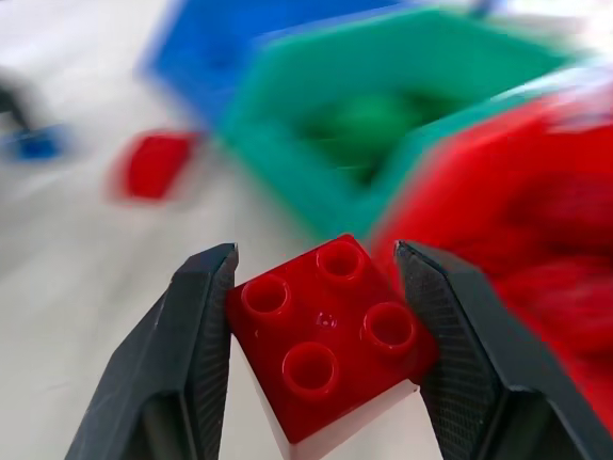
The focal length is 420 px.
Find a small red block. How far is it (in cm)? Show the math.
Pixel: (328, 339)
Opposite edges: (256, 385), (410, 310)
Apparent size = sqrt((410 - 256)^2 + (385 - 310)^2) = 171 px
Physical size: about 3.1 cm
Distance from the camera = focal length * physical size / apparent size = 420 * 3.1 / 171 = 7.6 cm
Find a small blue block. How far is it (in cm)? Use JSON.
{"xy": [35, 143], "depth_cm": 27.5}
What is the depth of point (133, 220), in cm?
25.1
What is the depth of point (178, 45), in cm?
32.0
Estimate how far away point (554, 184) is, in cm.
21.5
